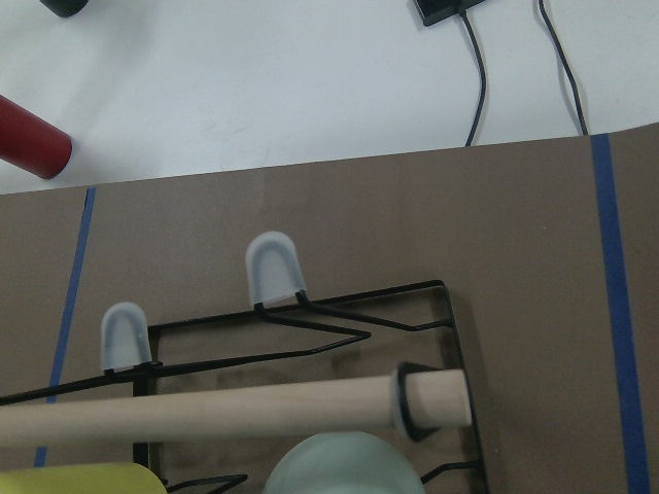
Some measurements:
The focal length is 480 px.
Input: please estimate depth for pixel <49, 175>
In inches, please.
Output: It's about 23.1 inches away.
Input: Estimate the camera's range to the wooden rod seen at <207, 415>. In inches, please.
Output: Close to 5.4 inches.
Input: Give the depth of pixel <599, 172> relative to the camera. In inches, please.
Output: Estimated at 11.4 inches.
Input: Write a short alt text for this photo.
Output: Wire rack on a brown surface
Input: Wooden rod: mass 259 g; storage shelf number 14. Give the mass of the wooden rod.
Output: 259 g
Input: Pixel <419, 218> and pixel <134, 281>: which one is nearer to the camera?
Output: Pixel <419, 218>, by the look of it.
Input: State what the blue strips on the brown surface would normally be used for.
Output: Marking or masking off areas
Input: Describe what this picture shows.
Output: A black wire rack with pale-tipped prongs sits on a brown surface marked with blue tape, with a wooden rod, a pale green rounded object and something yellow-green in front, and a red object and black cables on a white surface beyond.
